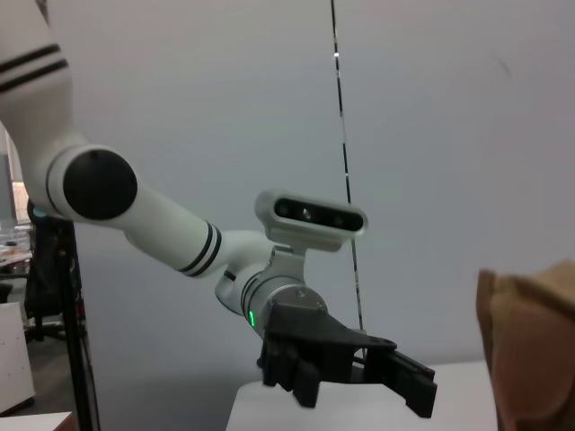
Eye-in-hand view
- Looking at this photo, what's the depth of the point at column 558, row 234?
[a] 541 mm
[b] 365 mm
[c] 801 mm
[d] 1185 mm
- c
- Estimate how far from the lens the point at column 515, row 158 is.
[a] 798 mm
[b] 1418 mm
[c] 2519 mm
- a
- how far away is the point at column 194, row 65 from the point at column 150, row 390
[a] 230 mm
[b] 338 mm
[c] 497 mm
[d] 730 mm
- c
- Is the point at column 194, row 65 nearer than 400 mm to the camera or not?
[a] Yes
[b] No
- b
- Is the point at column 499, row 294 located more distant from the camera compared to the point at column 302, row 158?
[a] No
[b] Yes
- a
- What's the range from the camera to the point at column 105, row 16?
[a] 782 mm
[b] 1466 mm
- a
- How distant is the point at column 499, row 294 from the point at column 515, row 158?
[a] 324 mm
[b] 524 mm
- b
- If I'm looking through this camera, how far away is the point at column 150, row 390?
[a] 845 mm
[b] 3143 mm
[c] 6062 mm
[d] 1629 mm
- a
